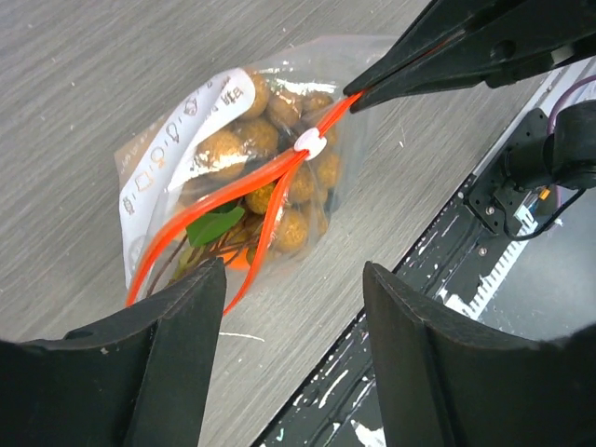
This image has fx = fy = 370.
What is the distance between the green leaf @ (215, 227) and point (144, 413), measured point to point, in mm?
Roughly 134 mm in a straight line.
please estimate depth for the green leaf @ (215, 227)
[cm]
Estimated at 20.0 cm.
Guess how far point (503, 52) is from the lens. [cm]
Maybe 15.3 cm.
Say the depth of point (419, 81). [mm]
Looks like 177 mm.
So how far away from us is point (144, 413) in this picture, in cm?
Roughly 7.1 cm from the viewpoint.
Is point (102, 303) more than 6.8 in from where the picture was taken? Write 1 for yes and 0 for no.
1
